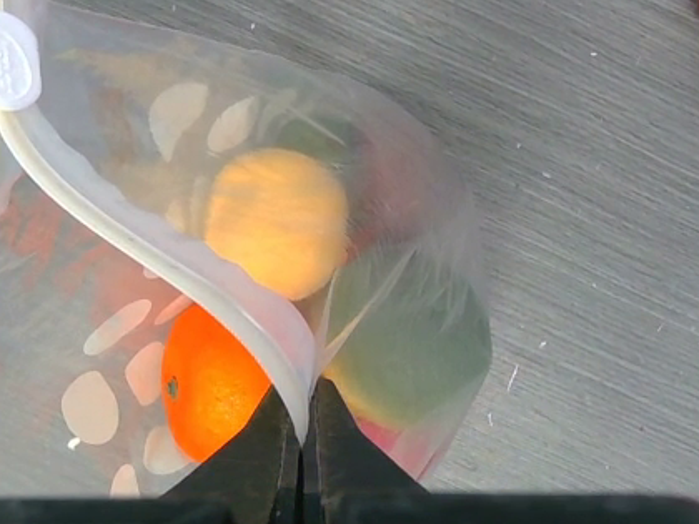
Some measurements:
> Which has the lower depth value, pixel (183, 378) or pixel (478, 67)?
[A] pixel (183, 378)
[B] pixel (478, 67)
[A] pixel (183, 378)
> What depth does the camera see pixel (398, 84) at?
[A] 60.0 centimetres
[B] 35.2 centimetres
[B] 35.2 centimetres
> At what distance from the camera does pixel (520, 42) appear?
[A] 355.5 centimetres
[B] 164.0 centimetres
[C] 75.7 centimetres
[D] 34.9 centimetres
[D] 34.9 centimetres
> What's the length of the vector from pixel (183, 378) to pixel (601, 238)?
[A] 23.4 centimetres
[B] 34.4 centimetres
[A] 23.4 centimetres
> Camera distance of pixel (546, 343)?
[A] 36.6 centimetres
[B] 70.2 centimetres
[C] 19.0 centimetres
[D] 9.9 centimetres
[A] 36.6 centimetres
